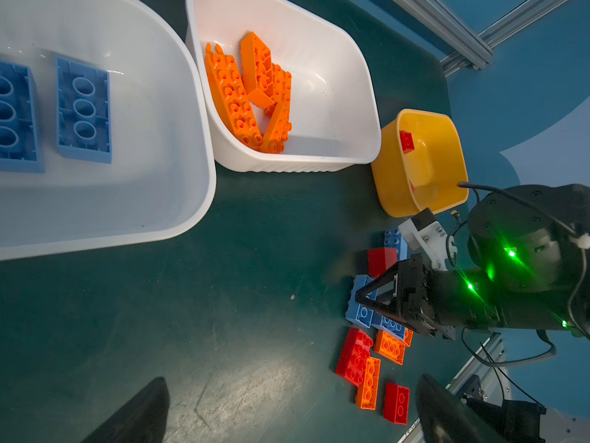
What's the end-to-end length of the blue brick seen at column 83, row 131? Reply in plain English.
0.068 m.
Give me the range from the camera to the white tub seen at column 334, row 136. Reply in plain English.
I'd say 0.375 m.
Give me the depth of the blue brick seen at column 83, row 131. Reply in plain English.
Its depth is about 0.186 m.
